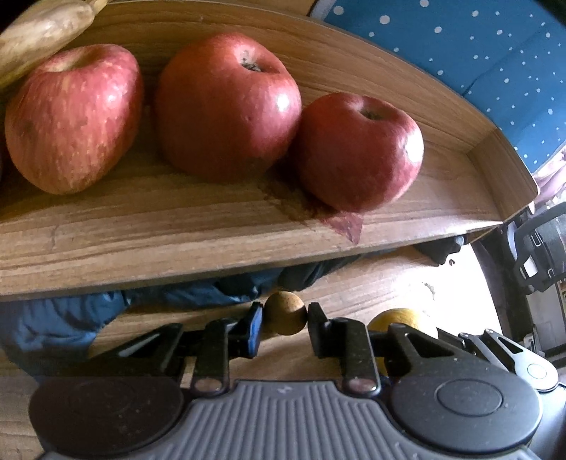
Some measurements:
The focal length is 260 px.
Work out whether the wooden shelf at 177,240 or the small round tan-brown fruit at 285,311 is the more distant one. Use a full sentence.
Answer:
When the wooden shelf at 177,240 and the small round tan-brown fruit at 285,311 are compared by camera distance, the farther is the small round tan-brown fruit.
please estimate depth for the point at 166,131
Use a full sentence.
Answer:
In camera coordinates, the point at 166,131 has a depth of 8.6 centimeters.
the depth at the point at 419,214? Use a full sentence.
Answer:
The range from the camera to the point at 419,214 is 16.8 centimeters.
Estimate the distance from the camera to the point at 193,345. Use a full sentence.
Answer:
The point at 193,345 lies at roughly 8.8 centimeters from the camera.
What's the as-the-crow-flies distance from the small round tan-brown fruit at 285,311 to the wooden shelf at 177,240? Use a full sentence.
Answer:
The 3D distance between the small round tan-brown fruit at 285,311 and the wooden shelf at 177,240 comes to 6.7 centimeters.
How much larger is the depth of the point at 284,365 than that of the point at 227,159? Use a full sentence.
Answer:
Behind the point at 227,159, at a greater camera distance, sits the point at 284,365, by 5.9 centimeters.
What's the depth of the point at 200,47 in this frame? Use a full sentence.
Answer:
The depth of the point at 200,47 is 7.3 centimeters.
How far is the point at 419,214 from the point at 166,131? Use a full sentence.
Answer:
The estimated distance from the point at 166,131 to the point at 419,214 is 16.4 centimeters.
